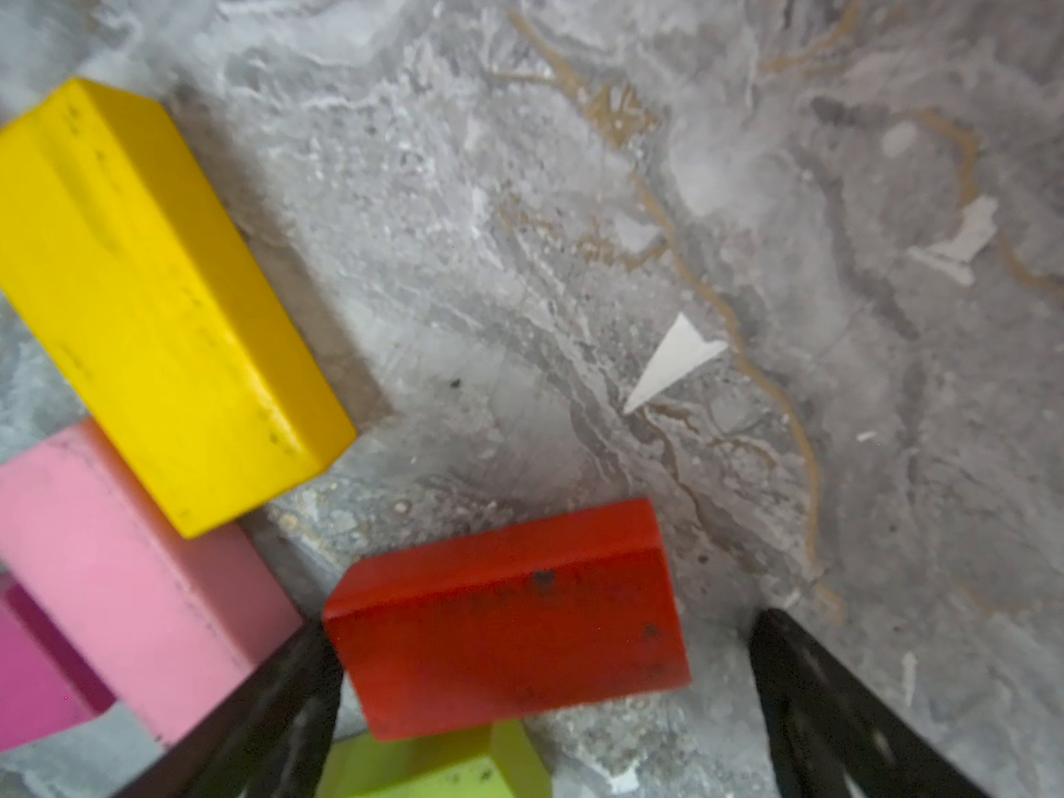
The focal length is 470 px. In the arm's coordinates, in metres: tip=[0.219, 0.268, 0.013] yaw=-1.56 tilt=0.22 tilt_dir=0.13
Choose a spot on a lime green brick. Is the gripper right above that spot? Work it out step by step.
Lime green brick: pixel (430, 765)
Spot straight below the gripper: (554, 641)
Gap right in the image ≈ -0.023 m
Gap up in the image ≈ -0.019 m
Image right, in the arm's axes = (cos(yaw), sin(yaw)) = (cos(-1.56), sin(-1.56)) = (0.011, -1.000)
Image up, in the arm's axes = (-sin(yaw), cos(yaw)) = (1.000, 0.011)
Move = gap right * image right + gap up * image up = -0.023 * (0.011, -1.000) + (-0.019) * (1.000, 0.011) = (-0.019, 0.023) m
Target = tip + move = (0.219, 0.268) + (-0.019, 0.023) = (0.200, 0.291) m
Length of the move = sqrt((-0.019)^2 + 0.023^2) = 0.030 m
Lined up (within 0.02 m)? 0.030 >= 0.02, so no
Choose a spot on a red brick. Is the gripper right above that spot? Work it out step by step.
Red brick: pixel (509, 614)
Spot straight below the gripper: (554, 641)
Gap right in the image ≈ -0.007 m
Gap up in the image ≈ 0.016 m
Image right, in the arm's axes = (cos(yaw), sin(yaw)) = (cos(-1.56), sin(-1.56)) = (0.011, -1.000)
Image up, in the arm's axes = (-sin(yaw), cos(yaw)) = (1.000, 0.011)
Move = gap right * image right + gap up * image up = -0.007 * (0.011, -1.000) + 0.016 * (1.000, 0.011) = (0.016, 0.007) m
Target = tip + move = (0.219, 0.268) + (0.016, 0.007) = (0.235, 0.275) m
Length of the move = sqrt(0.016^2 + 0.007^2) = 0.017 m
Lined up (within 0.02 m)? 0.017 < 0.02, so yes
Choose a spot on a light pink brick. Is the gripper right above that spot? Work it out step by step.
Light pink brick: pixel (118, 585)
Spot straight below the gripper: (554, 641)
Gap right in the image ≈ -0.075 m
Gap up in the image ≈ 0.019 m
Image right, in the arm's axes = (cos(yaw), sin(yaw)) = (cos(-1.56), sin(-1.56)) = (0.011, -1.000)
Image up, in the arm's axes = (-sin(yaw), cos(yaw)) = (1.000, 0.011)
Move = gap right * image right + gap up * image up = -0.075 * (0.011, -1.000) + 0.019 * (1.000, 0.011) = (0.018, 0.075) m
Target = tip + move = (0.219, 0.268) + (0.018, 0.075) = (0.237, 0.343) m
Length of the move = sqrt(0.018^2 + 0.075^2) = 0.077 m
Lined up (within 0.02 m)? 0.077 >= 0.02, so no
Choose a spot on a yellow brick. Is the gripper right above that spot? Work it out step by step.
Yellow brick: pixel (134, 301)
Spot straight below the gripper: (554, 641)
Gap right in the image ≈ -0.061 m
Gap up in the image ≈ 0.065 m
Image right, in the arm's axes = (cos(yaw), sin(yaw)) = (cos(-1.56), sin(-1.56)) = (0.011, -1.000)
Image up, in the arm's axes = (-sin(yaw), cos(yaw)) = (1.000, 0.011)
Move = gap right * image right + gap up * image up = -0.061 * (0.011, -1.000) + 0.065 * (1.000, 0.011) = (0.064, 0.062) m
Target = tip + move = (0.219, 0.268) + (0.064, 0.062) = (0.283, 0.330) m
Length of the move = sqrt(0.064^2 + 0.062^2) = 0.089 m
Lined up (within 0.02 m)? 0.089 >= 0.02, so no
